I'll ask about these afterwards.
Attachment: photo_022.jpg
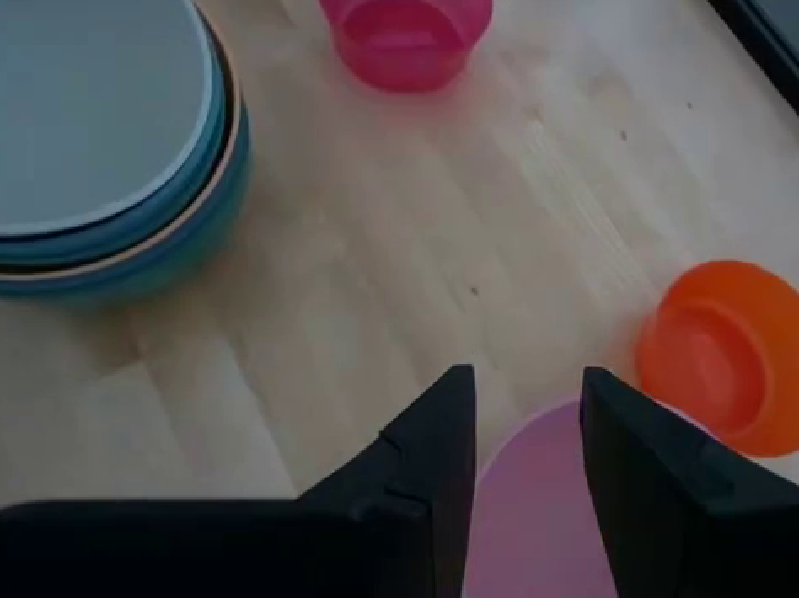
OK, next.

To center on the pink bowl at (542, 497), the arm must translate right.
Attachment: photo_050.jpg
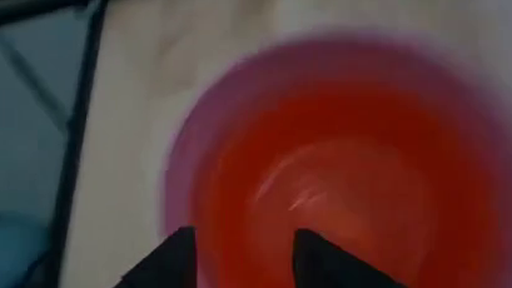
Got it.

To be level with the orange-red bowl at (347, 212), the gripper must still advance 4.0 inches.
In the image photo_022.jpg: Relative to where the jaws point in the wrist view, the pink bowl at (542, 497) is 6.0 inches down.
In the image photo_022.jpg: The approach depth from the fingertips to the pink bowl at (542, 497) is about 5.8 inches.
